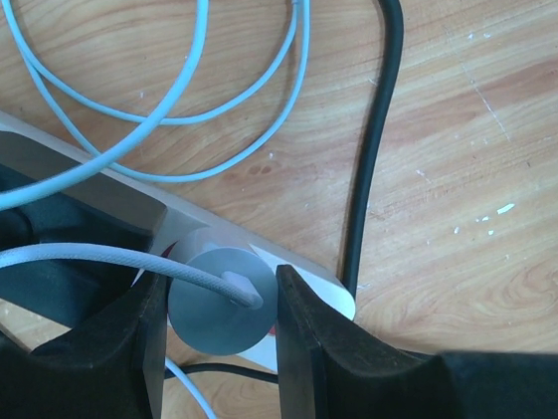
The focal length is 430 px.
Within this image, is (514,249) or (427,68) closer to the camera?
(427,68)

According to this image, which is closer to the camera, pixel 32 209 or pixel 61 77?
pixel 32 209

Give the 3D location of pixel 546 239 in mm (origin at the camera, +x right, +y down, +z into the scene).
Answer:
(132, 15, 228)

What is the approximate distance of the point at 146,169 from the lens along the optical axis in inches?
7.37

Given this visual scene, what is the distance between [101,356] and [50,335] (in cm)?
15.5

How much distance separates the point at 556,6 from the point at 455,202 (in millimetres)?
98

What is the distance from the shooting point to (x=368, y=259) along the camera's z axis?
8.36 inches

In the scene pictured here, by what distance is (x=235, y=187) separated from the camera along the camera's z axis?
0.195 m

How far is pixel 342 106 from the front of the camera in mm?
198

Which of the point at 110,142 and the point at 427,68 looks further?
the point at 427,68

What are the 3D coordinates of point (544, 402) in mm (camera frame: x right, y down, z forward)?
(20, 14, 34)

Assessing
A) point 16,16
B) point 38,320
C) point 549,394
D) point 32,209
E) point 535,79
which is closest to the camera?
point 549,394

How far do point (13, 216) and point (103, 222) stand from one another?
0.067 ft

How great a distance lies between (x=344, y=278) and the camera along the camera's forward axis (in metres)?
0.209

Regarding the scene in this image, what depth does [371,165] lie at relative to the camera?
7.92 inches

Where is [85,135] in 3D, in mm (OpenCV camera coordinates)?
(-85, -32, 179)

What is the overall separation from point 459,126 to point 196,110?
4.80 inches

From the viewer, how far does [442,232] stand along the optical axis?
217 mm

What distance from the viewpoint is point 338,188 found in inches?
8.04

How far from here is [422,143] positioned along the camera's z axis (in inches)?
8.19

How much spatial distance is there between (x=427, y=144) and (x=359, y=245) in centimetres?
5.6

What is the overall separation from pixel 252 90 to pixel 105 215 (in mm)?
101

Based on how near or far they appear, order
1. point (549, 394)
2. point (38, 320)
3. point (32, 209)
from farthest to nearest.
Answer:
point (38, 320) > point (32, 209) > point (549, 394)
